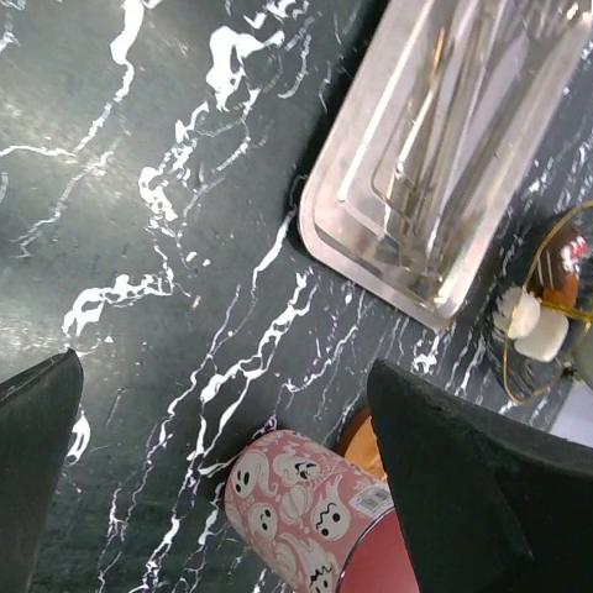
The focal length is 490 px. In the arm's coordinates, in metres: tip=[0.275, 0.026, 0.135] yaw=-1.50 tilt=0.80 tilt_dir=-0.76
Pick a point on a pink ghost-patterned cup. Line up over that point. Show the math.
Pink ghost-patterned cup: pixel (308, 509)
Where the gripper would land: (77, 268)
Offset right in the image ~ 0.090 m
Offset up in the image ~ -0.143 m
Image right, in the arm's axes = (cos(yaw), sin(yaw)) = (cos(-1.50), sin(-1.50)) = (0.071, -0.997)
Image up, in the arm's axes = (-sin(yaw), cos(yaw)) = (0.997, 0.071)
Move = offset right * image right + offset up * image up = 0.090 * (0.071, -0.997) + (-0.143) * (0.997, 0.071) = (-0.136, -0.100) m
Goal = tip + move = (0.275, 0.026) + (-0.136, -0.100) = (0.139, -0.074) m
Distance to move = sqrt((-0.136)**2 + (-0.100)**2) = 0.169 m
Lined up to begin with (within 0.02 m)? 0.169 >= 0.02, so no
